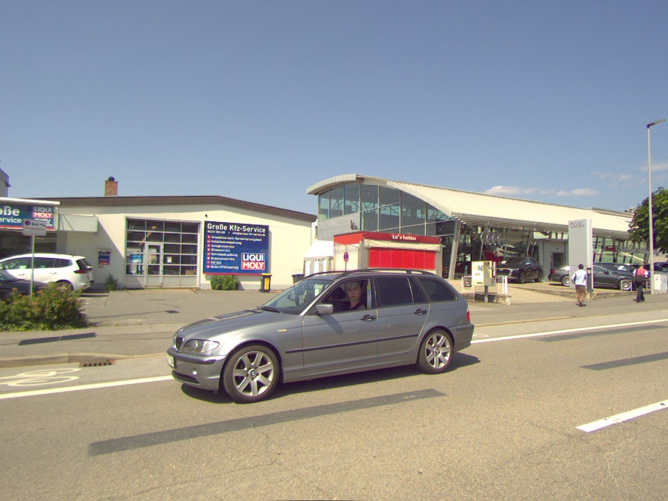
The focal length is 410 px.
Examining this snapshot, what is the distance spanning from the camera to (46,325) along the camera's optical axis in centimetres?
917

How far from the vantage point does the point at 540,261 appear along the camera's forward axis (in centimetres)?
3197

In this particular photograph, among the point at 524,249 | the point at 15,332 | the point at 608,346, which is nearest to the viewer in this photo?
the point at 608,346

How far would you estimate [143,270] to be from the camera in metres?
22.6

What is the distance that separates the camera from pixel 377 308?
545cm

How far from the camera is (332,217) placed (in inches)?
1692

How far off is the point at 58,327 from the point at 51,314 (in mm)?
342

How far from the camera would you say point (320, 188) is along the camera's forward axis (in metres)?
45.4

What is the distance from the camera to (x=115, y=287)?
21.5 m

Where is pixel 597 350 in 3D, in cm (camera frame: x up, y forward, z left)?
(-170, 741, -464)

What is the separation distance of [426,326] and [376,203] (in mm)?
31088

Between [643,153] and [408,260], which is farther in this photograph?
[643,153]

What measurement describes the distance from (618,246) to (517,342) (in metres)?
35.0

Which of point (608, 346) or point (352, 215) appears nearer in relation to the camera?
point (608, 346)

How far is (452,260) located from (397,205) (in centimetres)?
727

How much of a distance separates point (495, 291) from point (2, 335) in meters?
16.8

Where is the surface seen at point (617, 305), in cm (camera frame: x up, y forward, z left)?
(-217, 1727, -1163)

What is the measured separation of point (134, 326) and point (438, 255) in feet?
43.7

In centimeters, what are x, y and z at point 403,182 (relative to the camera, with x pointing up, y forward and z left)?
(534, 3395, -565)

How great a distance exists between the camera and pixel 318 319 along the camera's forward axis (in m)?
4.99

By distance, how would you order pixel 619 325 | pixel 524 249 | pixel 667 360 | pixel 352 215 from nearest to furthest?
pixel 667 360 → pixel 619 325 → pixel 524 249 → pixel 352 215

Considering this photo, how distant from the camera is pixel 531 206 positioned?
121 ft

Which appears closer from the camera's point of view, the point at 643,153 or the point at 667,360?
the point at 667,360
